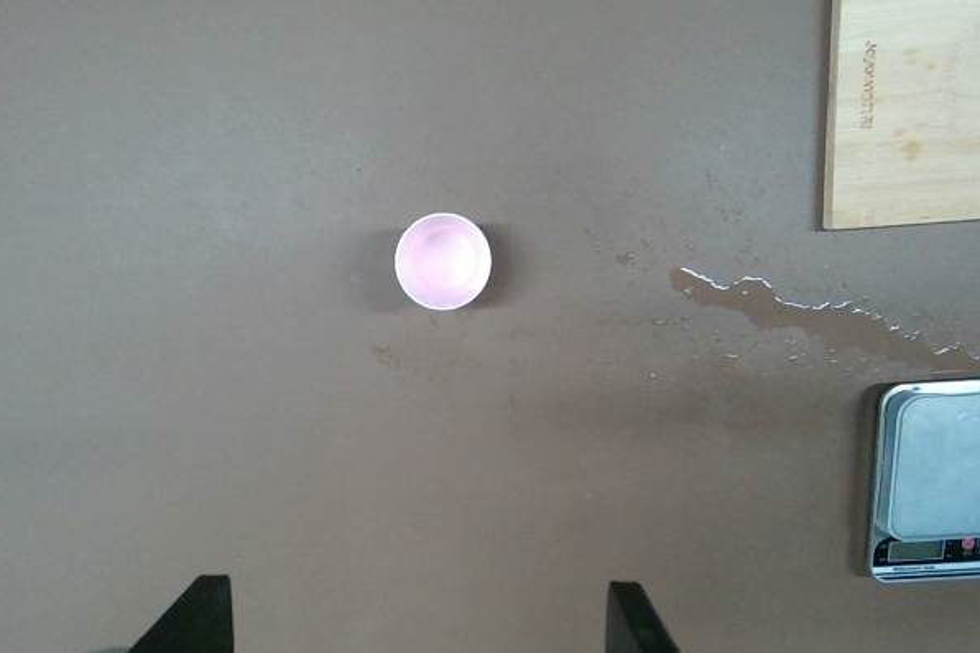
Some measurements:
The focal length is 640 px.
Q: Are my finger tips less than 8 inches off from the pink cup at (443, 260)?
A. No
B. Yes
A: A.
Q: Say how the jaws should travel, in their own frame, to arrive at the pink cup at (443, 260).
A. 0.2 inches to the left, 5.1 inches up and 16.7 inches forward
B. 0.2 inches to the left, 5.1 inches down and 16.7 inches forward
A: A.
